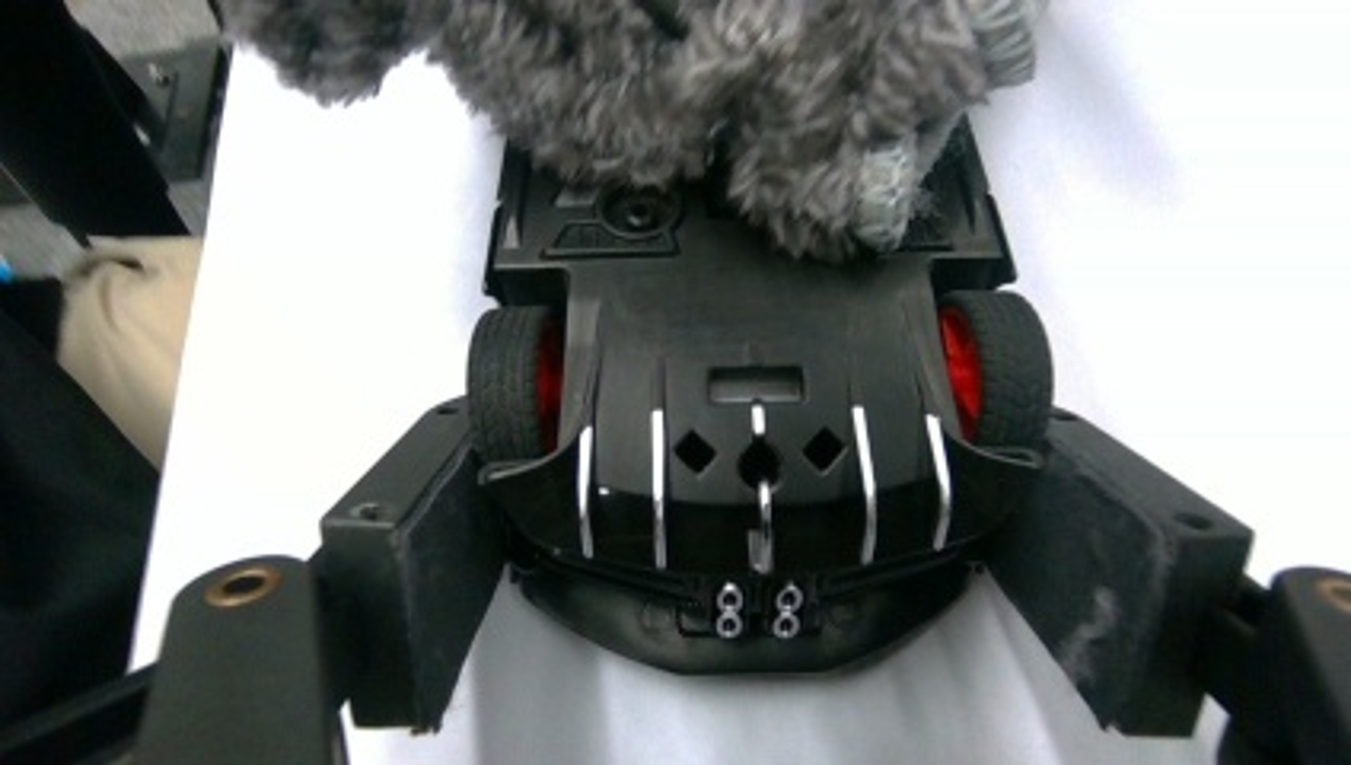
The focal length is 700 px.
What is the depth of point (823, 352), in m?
0.075
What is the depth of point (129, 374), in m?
0.236
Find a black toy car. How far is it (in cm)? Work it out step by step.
Position in the image: (763, 415)
Edge pixels: (473, 422), (1049, 390)
Apparent size = √((1049 − 473)² + (422 − 390)²) = 577 px
True size ≈ 6.3 cm
Depth = focal length × true size / apparent size = 700 × 6.3 / 577 = 7.6 cm
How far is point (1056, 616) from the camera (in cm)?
7.1
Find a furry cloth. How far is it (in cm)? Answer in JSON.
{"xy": [814, 87], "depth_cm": 8.0}
